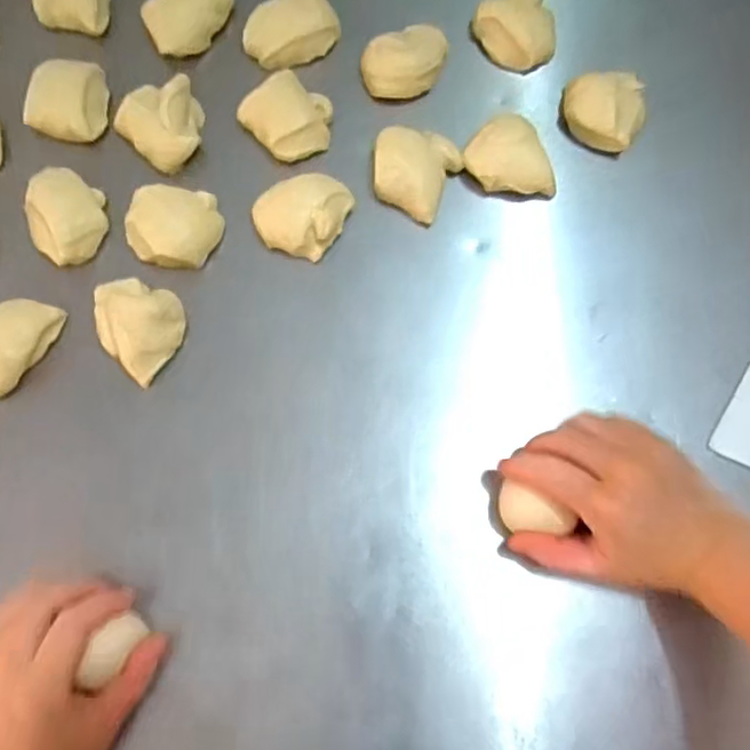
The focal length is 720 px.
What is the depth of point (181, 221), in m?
0.506
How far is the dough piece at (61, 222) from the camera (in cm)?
52.1
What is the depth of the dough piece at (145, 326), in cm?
50.1
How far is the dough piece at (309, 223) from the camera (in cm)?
52.4
